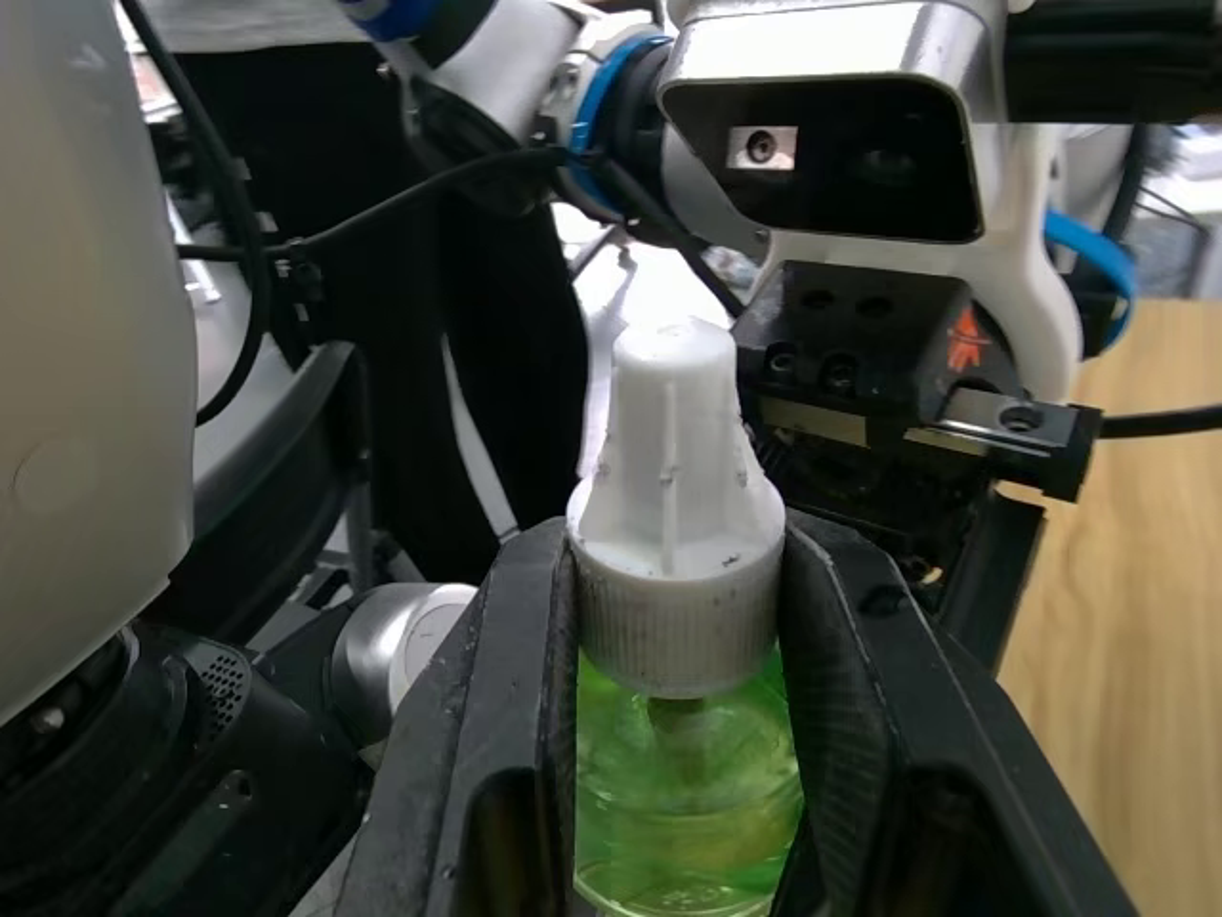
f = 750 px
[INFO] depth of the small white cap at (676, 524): 8.3 centimetres
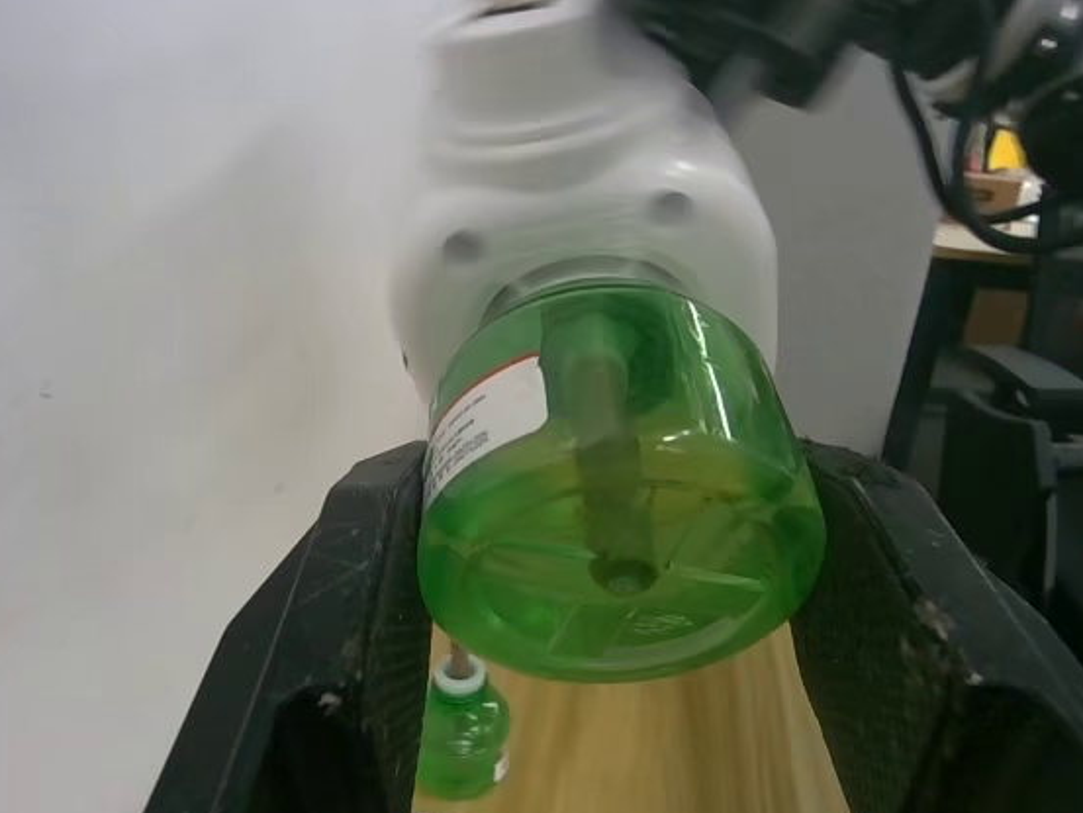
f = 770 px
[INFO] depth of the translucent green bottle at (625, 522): 7.2 centimetres
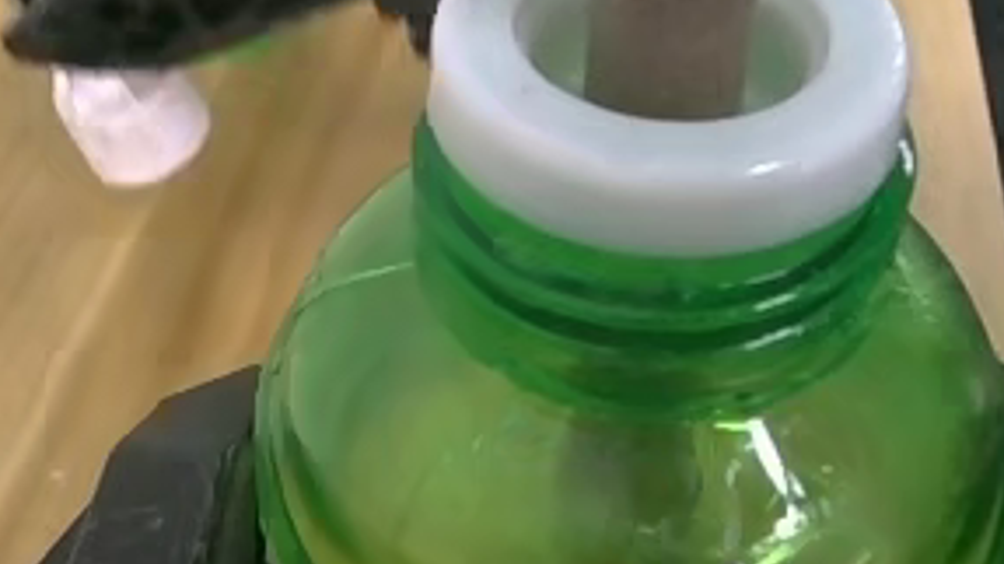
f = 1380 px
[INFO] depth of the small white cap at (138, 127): 28.4 centimetres
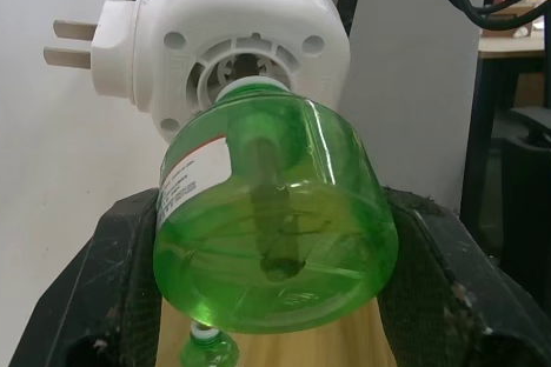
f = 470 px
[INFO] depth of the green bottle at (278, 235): 7.3 centimetres
